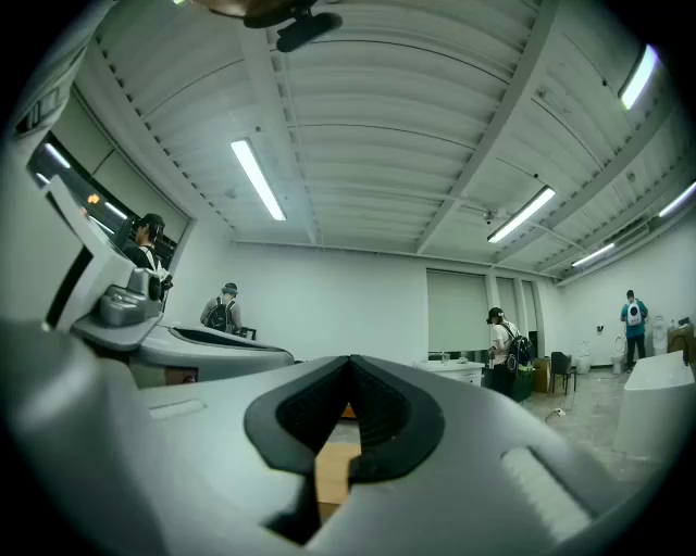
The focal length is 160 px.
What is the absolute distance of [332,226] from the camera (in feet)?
9.31

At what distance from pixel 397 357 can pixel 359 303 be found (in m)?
1.13

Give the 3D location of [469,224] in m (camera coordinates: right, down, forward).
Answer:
(1.925, -0.811, 2.224)

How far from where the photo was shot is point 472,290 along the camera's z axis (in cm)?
304.2

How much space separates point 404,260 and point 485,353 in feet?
8.56

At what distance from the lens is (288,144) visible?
142.4 centimetres

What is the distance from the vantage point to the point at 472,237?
248.9 cm

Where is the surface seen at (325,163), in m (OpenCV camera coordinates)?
(-0.270, -1.302, 1.693)

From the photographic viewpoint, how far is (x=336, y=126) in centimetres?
127.3

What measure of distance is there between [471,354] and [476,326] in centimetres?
58.1

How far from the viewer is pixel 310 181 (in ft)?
6.12

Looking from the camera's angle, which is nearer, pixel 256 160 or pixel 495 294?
pixel 256 160

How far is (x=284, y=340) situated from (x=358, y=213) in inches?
95.88

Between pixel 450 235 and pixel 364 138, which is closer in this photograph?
pixel 364 138

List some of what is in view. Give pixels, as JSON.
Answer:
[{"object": "wooden table", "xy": [333, 474]}]

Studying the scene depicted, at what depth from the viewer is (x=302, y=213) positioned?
226.6cm

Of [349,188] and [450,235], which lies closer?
[349,188]

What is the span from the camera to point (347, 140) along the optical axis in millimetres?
1410
